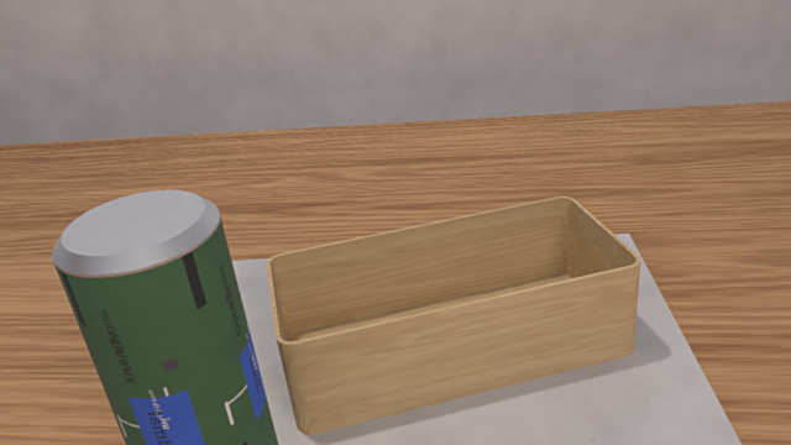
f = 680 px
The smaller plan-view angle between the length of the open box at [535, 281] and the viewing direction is 80°.
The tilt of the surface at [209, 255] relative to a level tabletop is 90°.
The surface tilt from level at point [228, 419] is 90°.
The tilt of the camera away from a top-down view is 62°.
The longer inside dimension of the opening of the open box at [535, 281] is 16.8 cm.
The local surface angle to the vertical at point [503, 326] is 0°.
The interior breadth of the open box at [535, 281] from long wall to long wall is 7.7 cm.
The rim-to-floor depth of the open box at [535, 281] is 5.0 cm.
